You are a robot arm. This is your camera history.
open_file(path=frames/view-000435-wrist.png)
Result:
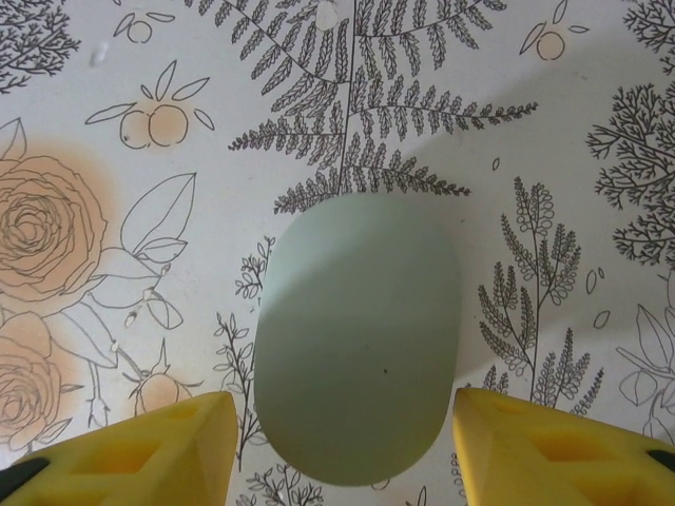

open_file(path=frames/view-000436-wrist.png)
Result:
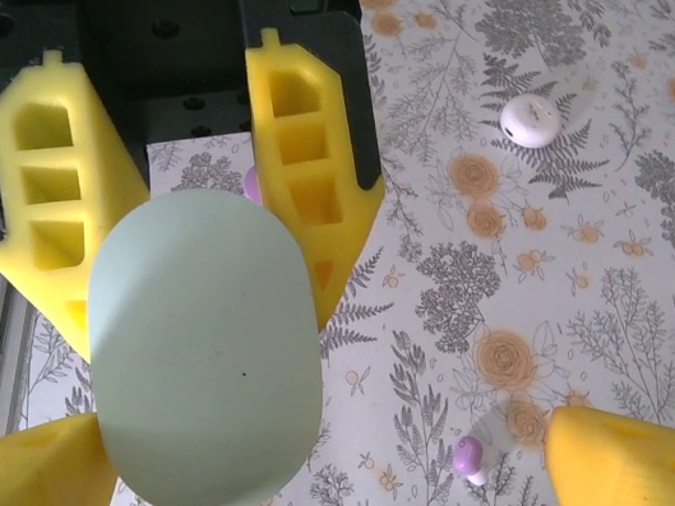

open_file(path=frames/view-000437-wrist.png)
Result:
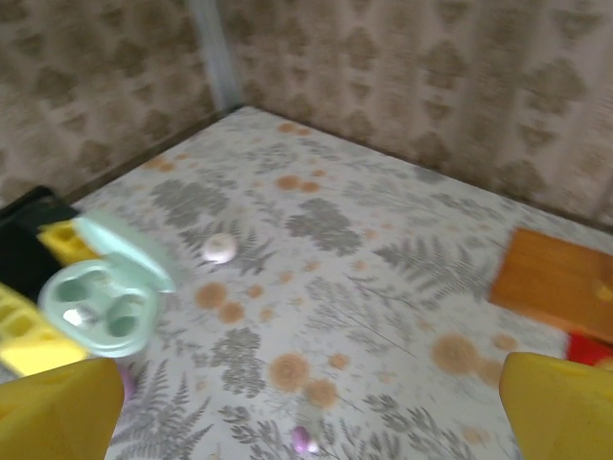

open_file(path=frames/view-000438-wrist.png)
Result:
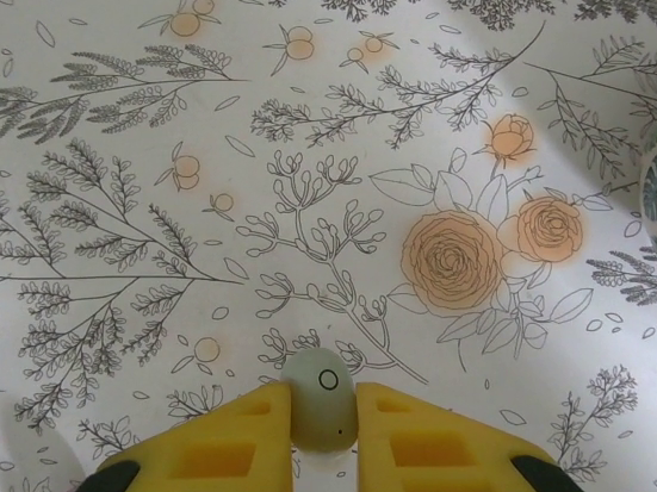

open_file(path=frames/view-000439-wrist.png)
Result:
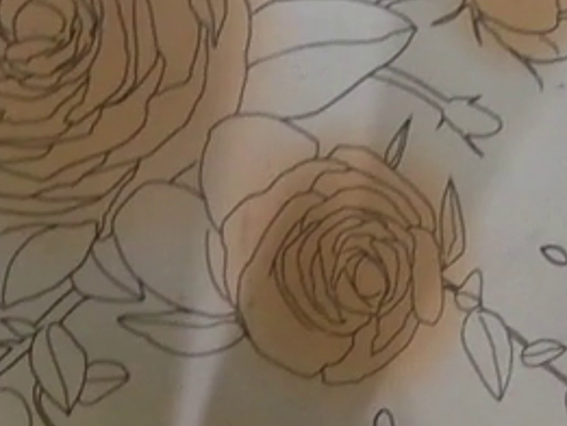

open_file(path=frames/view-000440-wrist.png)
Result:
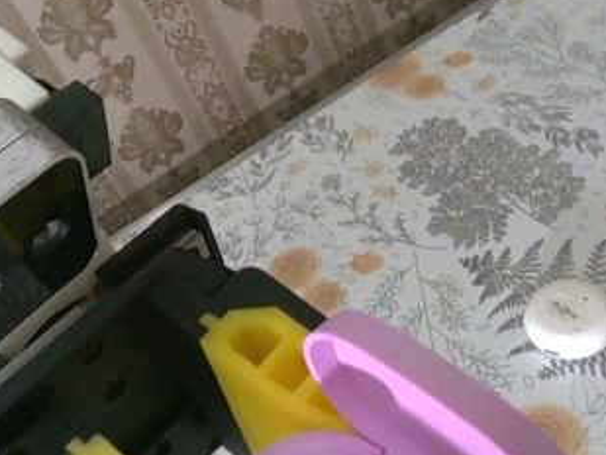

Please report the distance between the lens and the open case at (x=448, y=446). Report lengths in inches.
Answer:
5.8 inches
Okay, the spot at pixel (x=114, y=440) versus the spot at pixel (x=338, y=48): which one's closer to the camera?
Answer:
The spot at pixel (x=114, y=440)
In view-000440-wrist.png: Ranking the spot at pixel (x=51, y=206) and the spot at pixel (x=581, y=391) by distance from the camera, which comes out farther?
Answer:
The spot at pixel (x=581, y=391)
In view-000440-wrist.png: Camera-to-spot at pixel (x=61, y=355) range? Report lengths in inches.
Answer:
7.0 inches
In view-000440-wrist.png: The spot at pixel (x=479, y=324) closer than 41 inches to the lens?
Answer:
Yes
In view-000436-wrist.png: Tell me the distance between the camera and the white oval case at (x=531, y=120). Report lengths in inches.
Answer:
15.8 inches
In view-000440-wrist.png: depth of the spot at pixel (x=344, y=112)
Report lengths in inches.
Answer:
26.5 inches
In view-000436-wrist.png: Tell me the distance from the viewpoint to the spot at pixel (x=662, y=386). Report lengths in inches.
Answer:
13.4 inches
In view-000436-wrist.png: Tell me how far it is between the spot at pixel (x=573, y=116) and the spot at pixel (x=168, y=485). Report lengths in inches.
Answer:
17.8 inches
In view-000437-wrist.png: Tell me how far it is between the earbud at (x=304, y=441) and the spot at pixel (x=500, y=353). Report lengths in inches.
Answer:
8.5 inches
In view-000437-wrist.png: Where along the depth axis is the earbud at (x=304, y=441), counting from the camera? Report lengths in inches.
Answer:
13.2 inches
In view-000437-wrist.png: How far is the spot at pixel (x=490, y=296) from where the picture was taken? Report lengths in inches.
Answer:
16.8 inches
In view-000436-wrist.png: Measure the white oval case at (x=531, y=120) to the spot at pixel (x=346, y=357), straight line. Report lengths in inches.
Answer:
9.6 inches
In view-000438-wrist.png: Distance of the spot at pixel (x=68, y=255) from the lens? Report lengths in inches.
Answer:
6.7 inches
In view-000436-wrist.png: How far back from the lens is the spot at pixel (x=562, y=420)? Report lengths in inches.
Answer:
3.5 inches
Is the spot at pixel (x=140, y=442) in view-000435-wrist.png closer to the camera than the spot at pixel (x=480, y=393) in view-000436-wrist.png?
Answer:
Yes
